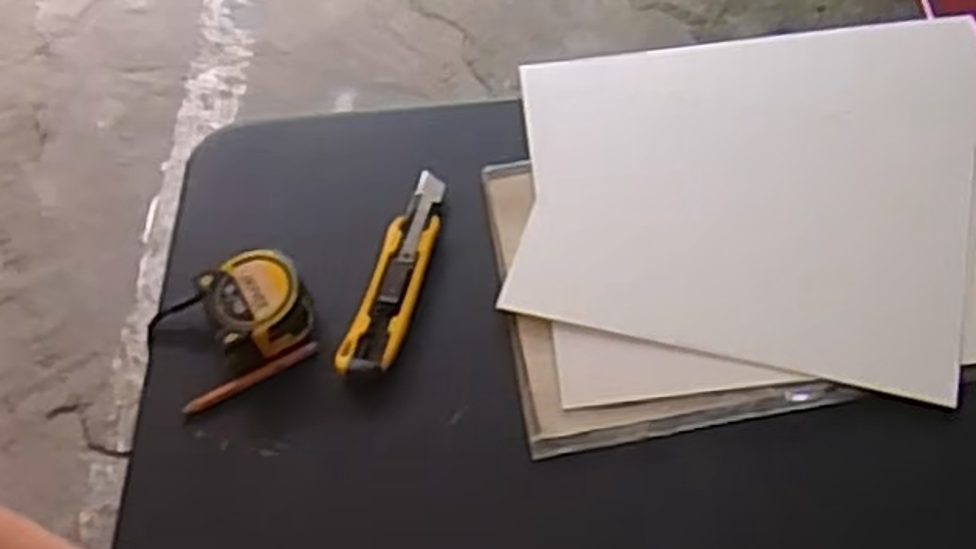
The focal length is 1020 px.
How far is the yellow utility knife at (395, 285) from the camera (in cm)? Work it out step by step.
Edge pixels: (439, 178), (358, 373)
Real size across the line of sight ≈ 14.2 cm
Apparent size = √((439 − 358)² + (373 − 178)²) = 211 px
Distance from the camera = focal length × real size ÷ apparent size = 1020 × 14.2 ÷ 211 = 68.6 cm
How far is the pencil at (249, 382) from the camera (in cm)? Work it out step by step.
Edge pixels: (182, 413), (318, 345)
Real size across the line of sight ≈ 9.7 cm
Apparent size = √((318 − 182)² + (413 − 345)²) = 152 px
Distance from the camera = focal length × real size ÷ apparent size = 1020 × 9.7 ÷ 152 = 65.1 cm
